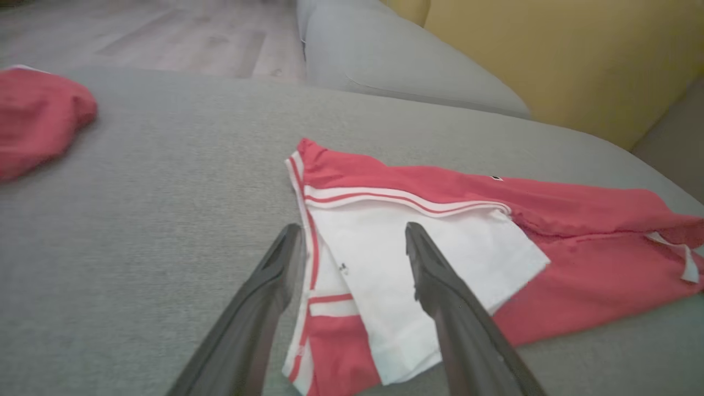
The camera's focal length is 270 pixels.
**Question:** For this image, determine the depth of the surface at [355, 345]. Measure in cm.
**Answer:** 14.0 cm.

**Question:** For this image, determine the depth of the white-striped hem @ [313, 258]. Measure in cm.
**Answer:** 17.1 cm.

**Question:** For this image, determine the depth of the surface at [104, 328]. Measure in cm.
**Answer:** 13.1 cm.

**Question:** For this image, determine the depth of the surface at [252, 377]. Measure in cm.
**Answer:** 5.8 cm.

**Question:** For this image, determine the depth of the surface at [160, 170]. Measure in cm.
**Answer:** 20.4 cm.

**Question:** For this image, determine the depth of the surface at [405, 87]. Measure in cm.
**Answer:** 60.0 cm.

